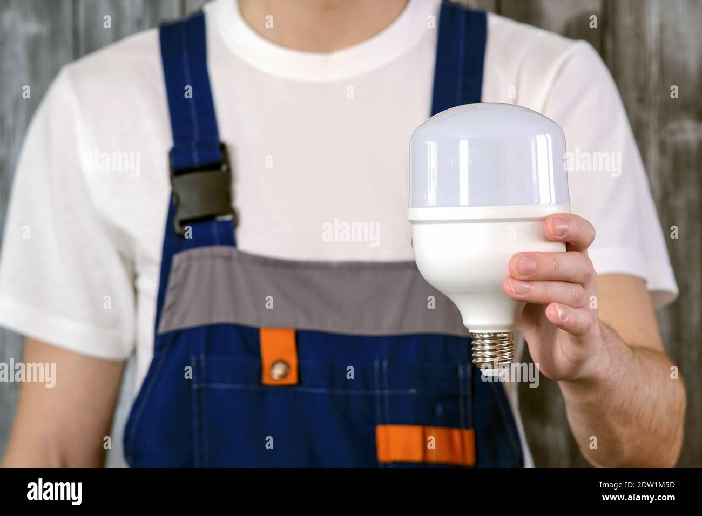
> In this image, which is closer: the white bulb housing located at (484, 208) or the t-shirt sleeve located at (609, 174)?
the white bulb housing
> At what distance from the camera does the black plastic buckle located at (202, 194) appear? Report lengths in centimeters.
88.4cm
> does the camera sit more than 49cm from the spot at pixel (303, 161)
yes
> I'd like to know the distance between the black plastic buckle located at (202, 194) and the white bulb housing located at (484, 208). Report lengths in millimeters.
322mm
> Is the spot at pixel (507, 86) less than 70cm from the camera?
no
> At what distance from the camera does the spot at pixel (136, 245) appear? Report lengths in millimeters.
930mm
